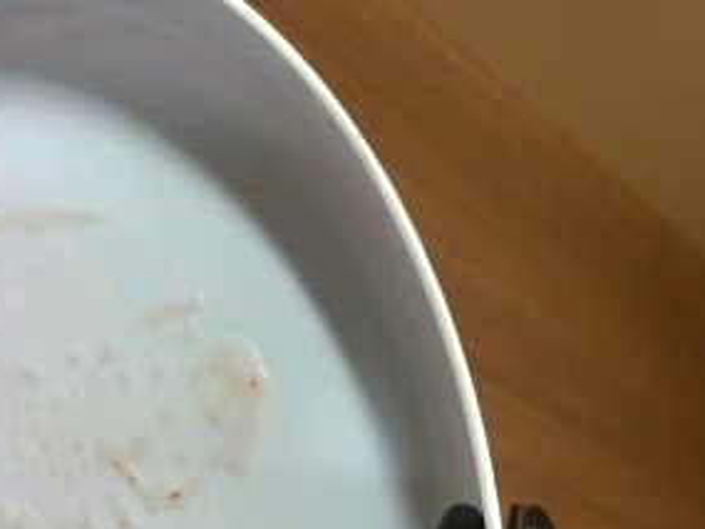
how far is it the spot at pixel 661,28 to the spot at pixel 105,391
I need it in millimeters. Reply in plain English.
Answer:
The 3D distance between the spot at pixel 661,28 and the spot at pixel 105,391 comes to 447 millimeters.
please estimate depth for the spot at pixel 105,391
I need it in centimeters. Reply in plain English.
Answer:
From the lens, the spot at pixel 105,391 is about 13 centimeters away.
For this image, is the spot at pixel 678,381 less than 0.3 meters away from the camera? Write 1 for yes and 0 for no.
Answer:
0
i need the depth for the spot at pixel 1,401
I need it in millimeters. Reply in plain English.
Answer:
The distance between the lens and the spot at pixel 1,401 is 140 millimeters.
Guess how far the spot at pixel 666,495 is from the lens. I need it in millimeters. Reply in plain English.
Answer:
The estimated depth of the spot at pixel 666,495 from the camera is 451 millimeters.
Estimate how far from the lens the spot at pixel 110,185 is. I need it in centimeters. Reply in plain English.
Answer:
The spot at pixel 110,185 is at a depth of 14 centimeters.
